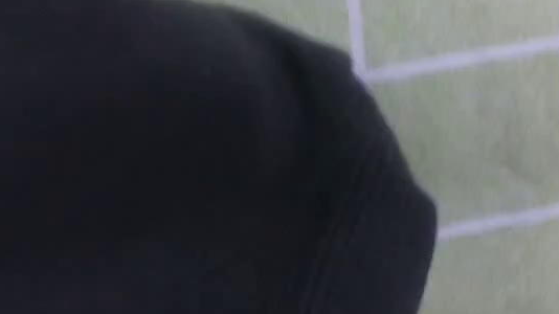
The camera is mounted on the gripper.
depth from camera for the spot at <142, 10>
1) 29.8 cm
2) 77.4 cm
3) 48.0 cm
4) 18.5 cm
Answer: 4
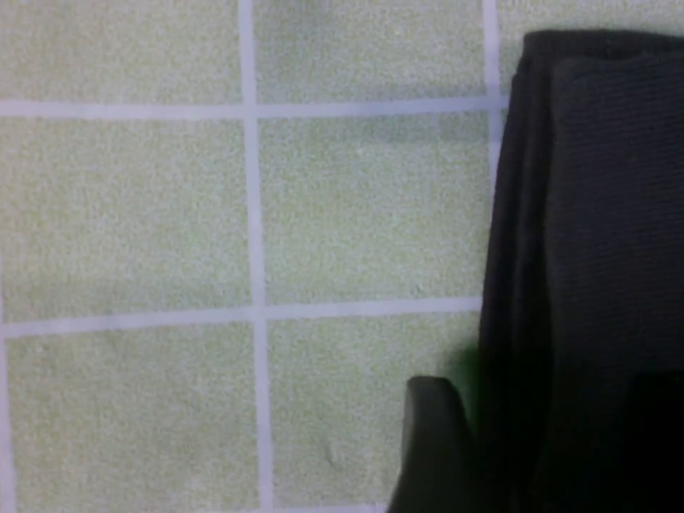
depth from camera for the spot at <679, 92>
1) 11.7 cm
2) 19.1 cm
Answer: 1
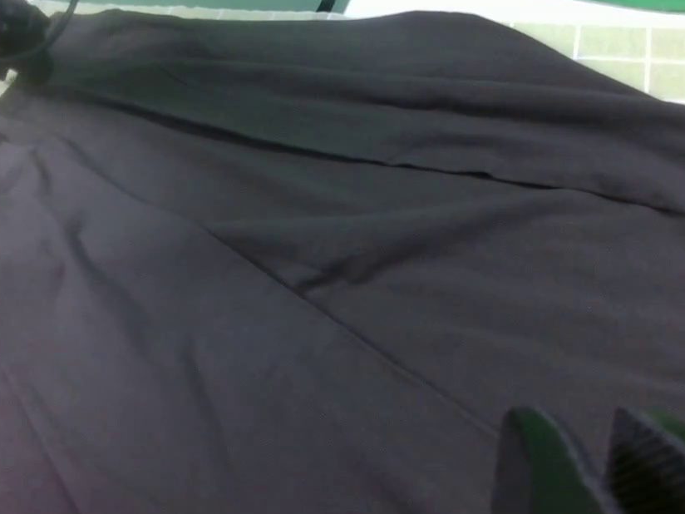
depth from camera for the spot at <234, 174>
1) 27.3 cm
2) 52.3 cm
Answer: 2
